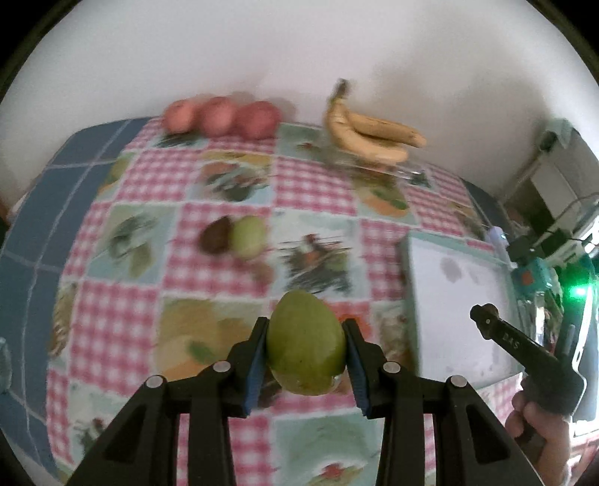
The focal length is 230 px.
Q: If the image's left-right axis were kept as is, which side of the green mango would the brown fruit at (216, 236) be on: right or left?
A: Left
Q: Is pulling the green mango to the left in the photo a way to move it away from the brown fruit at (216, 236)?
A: No
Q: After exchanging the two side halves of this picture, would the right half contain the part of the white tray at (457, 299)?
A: No
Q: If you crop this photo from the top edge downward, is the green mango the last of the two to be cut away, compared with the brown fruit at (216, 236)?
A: Yes
